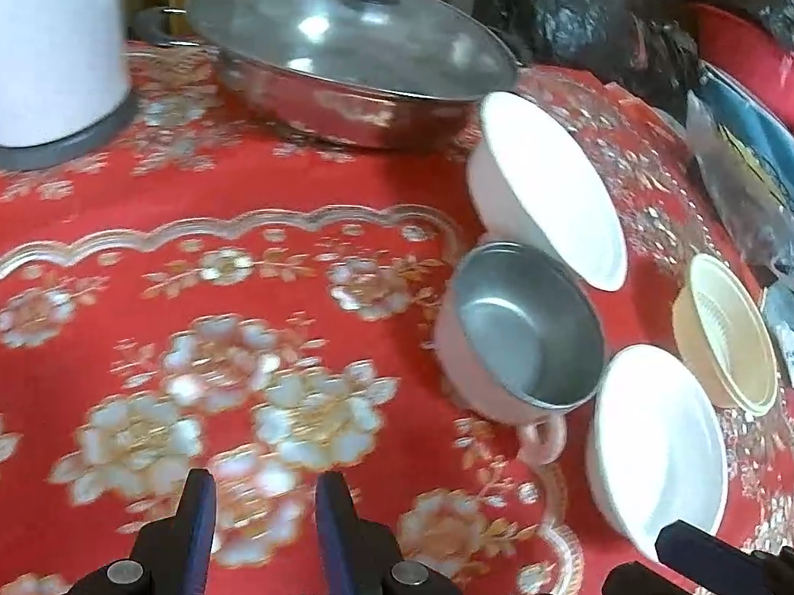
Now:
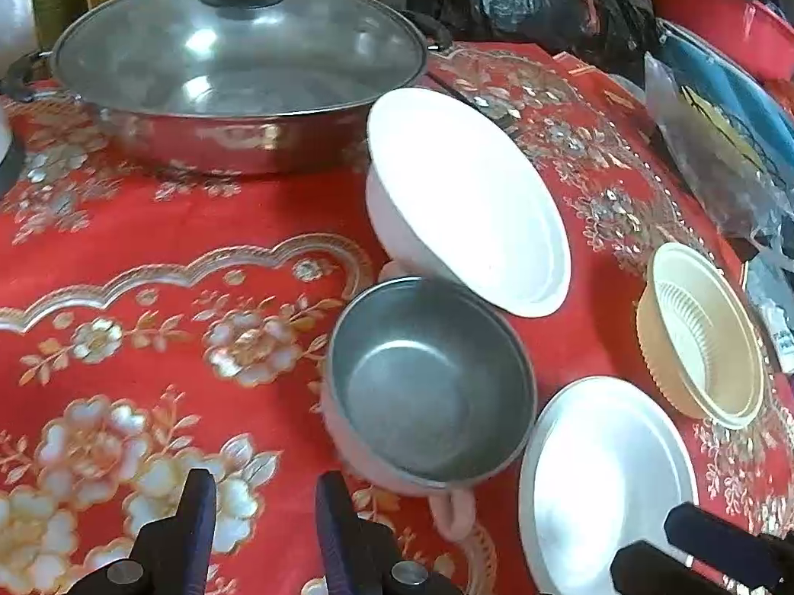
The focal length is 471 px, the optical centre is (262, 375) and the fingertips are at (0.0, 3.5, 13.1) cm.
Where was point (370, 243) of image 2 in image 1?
[466, 217]
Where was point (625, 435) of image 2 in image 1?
[672, 401]
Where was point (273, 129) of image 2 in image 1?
[388, 109]
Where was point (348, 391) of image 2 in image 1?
[466, 328]
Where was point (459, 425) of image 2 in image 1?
[542, 374]
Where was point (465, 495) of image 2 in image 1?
[561, 421]
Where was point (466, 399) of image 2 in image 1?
[546, 355]
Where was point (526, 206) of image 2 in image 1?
[593, 206]
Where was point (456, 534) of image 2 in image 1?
[547, 457]
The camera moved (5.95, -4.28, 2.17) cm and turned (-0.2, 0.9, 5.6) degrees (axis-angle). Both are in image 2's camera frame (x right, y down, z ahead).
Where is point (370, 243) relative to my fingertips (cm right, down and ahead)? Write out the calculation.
Same point in image 1: (466, 217)
Lens distortion: too large to triangulate
Depth by eye ~ 28.0 cm
Right of the camera ~ 6.7 cm
Down from the camera ~ -8.2 cm
Offset = (right, down, depth) - fingertips = (6.7, -8.2, 28.0) - (0.0, 3.5, 13.1) = (6.7, -11.7, 14.9) cm
Between the fingers? no
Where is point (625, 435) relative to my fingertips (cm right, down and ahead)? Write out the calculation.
Same point in image 1: (672, 401)
Lens distortion: too large to triangulate
Depth by eye ~ 20.2 cm
Right of the camera ~ 20.1 cm
Down from the camera ~ 3.3 cm
Offset = (right, down, depth) - fingertips = (20.1, 3.3, 20.2) - (0.0, 3.5, 13.1) = (20.1, -0.2, 7.1) cm
Between the fingers? no
